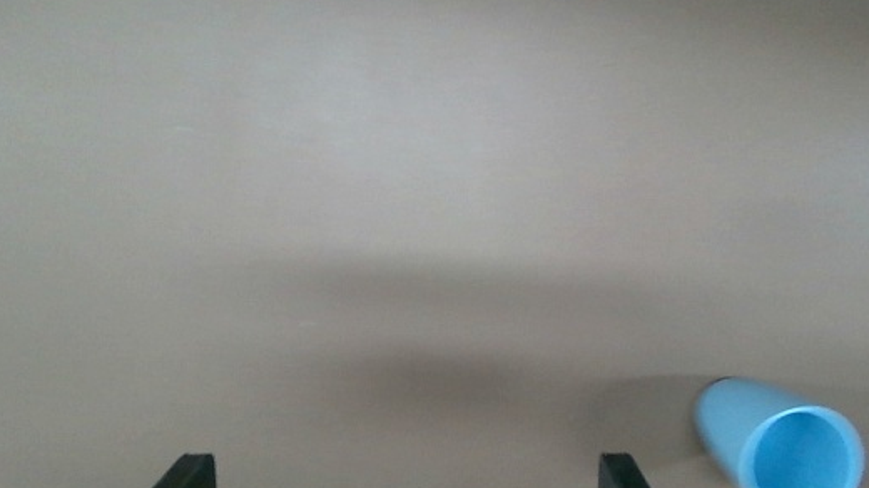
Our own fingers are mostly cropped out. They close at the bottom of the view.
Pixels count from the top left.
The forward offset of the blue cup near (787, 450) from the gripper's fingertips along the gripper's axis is 0.30 m.
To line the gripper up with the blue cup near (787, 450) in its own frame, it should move 0.26 m to the right and 0.13 m down.
